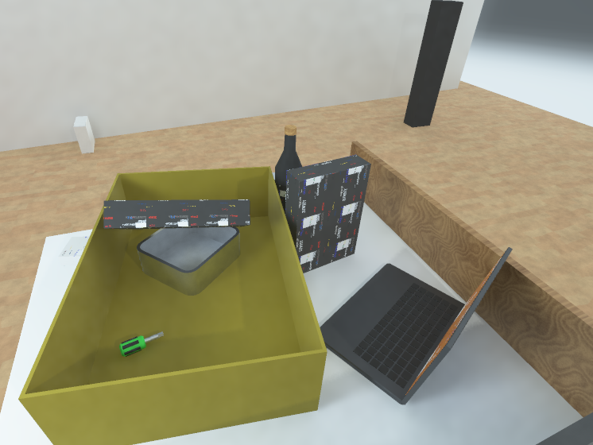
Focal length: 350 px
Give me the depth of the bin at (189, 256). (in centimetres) 91.4
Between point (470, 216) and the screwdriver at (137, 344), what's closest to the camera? screwdriver at (137, 344)
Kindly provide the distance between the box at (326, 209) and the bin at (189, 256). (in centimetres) 38.0
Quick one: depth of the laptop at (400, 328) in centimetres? 75.1
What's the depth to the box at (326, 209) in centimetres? 80.7
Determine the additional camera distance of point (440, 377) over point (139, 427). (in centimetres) 14.3
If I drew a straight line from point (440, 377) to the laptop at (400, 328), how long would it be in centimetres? 11.6
